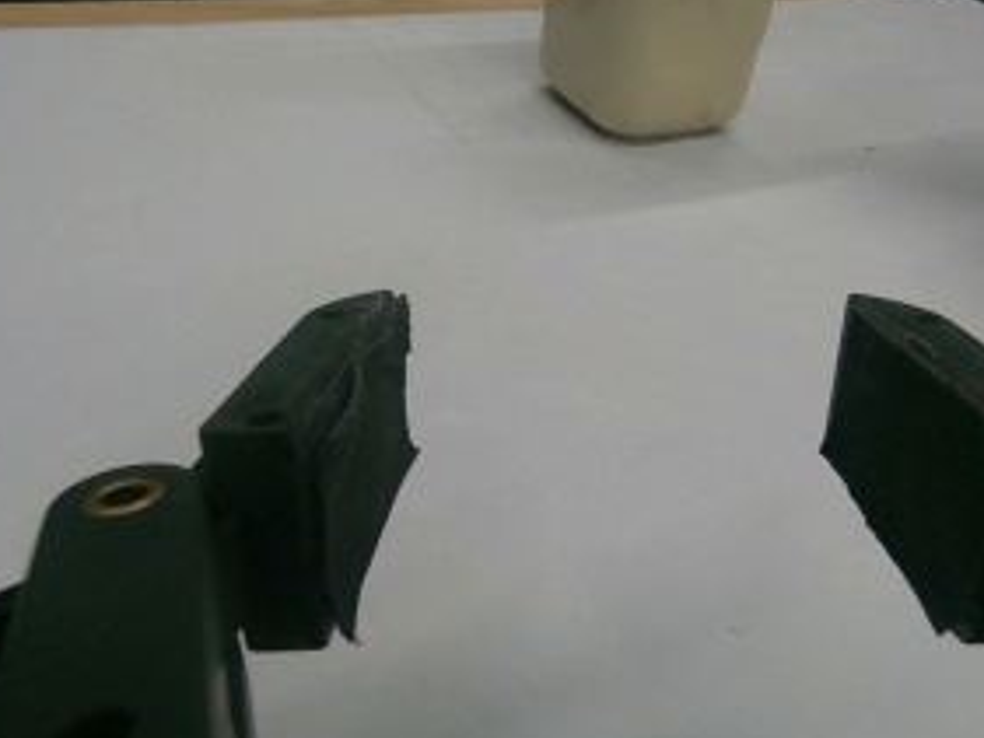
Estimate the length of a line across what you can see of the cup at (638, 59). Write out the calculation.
Physical span ≈ 9.7 cm
Edge pixels: (541, 59), (754, 59)
Span in the image = 754 - 541 = 213 px
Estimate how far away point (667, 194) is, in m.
0.312
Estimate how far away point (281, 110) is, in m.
0.317
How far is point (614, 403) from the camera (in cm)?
21.4
